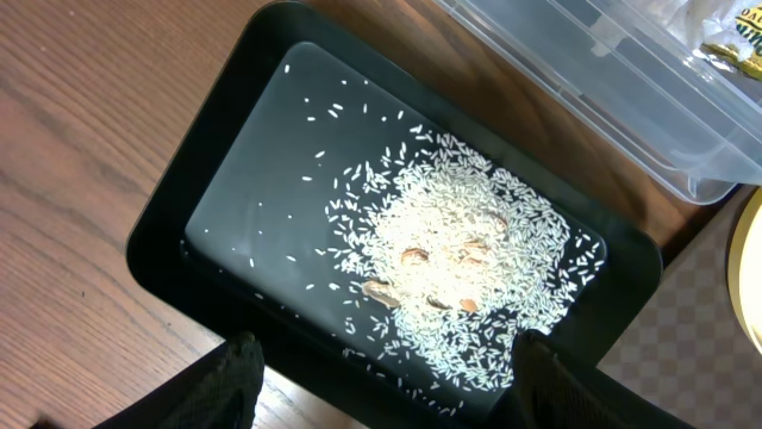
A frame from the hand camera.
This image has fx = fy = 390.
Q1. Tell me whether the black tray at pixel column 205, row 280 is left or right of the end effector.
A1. Left.

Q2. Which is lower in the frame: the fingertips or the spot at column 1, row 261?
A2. The fingertips.

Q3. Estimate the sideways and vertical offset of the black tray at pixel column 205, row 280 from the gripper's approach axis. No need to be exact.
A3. 12 cm to the left; 8 cm down.

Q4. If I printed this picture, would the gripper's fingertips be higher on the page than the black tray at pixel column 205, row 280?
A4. No.

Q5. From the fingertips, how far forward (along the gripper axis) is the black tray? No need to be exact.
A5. 14 cm.

